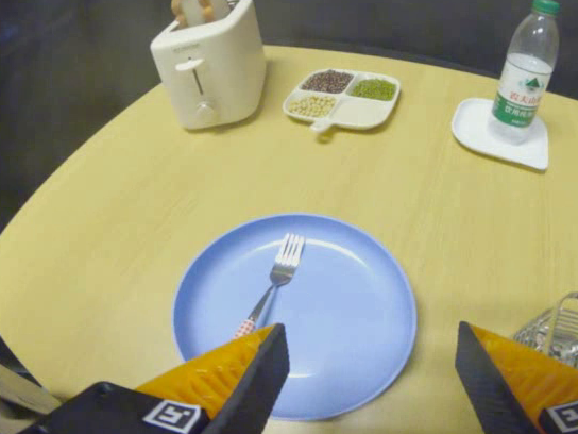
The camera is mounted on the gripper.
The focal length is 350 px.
The fork @ (278, 277) — depth?
Answer:
I'd say 0.317 m.
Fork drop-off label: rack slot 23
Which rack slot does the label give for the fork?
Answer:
Rack slot 23
From where this photo was taken, how far away is the point at (429, 296)?
Answer:
About 0.283 m from the camera.
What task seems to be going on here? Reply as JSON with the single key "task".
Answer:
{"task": "picking up or placing the fork on the blue plate"}
Work out how much farther the small white tray @ (488, 137) lies from the camera than the point at (487, 305) does.
Answer:
About 0.138 m further away.
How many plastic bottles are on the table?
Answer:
There is one plastic bottle on the table.
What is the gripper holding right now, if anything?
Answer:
Nothing; it is empty.
Farther one, the toaster @ (208, 65) or the blue plate @ (353, 331)?
Answer:
That's the toaster.
